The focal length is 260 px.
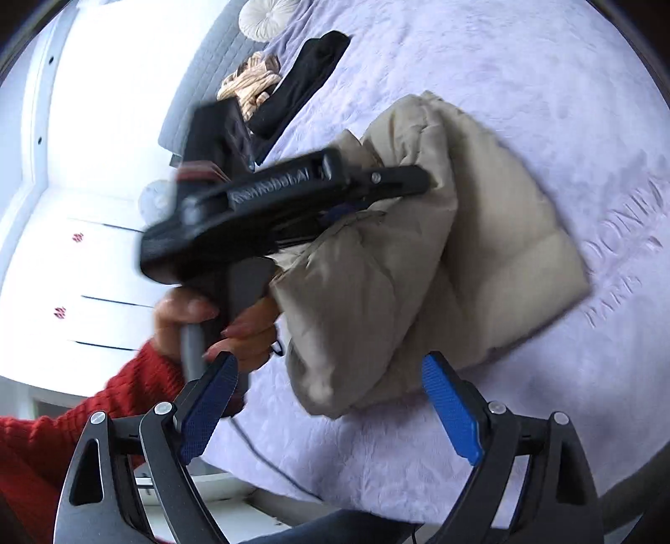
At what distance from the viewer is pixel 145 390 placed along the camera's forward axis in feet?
0.457

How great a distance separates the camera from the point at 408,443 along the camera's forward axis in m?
0.203

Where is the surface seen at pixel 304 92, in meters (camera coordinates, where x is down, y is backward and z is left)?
(-0.538, -0.566, 0.065)

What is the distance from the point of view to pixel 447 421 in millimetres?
81

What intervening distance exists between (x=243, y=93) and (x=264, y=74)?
12.5 cm

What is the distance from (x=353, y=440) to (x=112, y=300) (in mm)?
2166

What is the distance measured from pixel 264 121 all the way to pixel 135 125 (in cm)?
176.2

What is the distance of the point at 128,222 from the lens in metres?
1.851

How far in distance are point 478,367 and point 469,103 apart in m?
0.274

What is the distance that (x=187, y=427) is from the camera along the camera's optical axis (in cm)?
6.4

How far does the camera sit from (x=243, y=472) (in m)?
0.454

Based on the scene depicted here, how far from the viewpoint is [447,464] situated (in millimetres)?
168

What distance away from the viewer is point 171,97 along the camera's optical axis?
1.245m

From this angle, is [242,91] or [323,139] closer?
[323,139]

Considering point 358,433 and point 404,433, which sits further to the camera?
point 358,433

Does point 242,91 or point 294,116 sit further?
point 242,91

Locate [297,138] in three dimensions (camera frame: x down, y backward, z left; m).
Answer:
(-0.352, -0.541, 0.074)

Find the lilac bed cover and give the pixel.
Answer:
[524,84]
